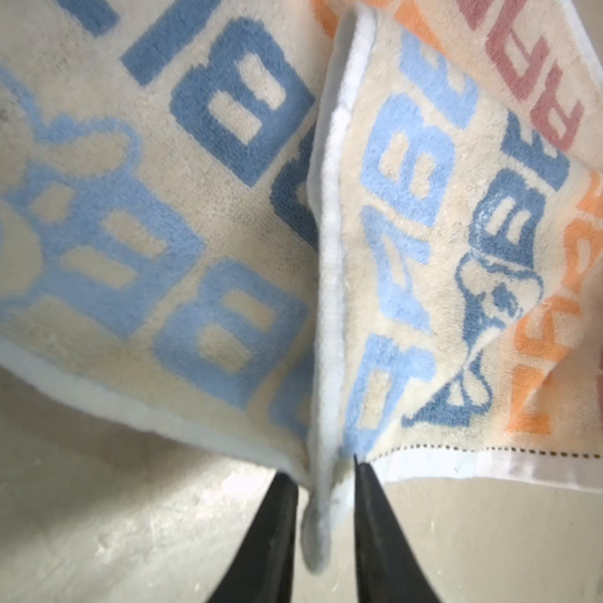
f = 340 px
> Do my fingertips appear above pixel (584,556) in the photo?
Yes.
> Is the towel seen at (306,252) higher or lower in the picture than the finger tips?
The towel seen at (306,252) is higher in the picture.
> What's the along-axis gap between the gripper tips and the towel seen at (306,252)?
Looks like 2.2 inches.
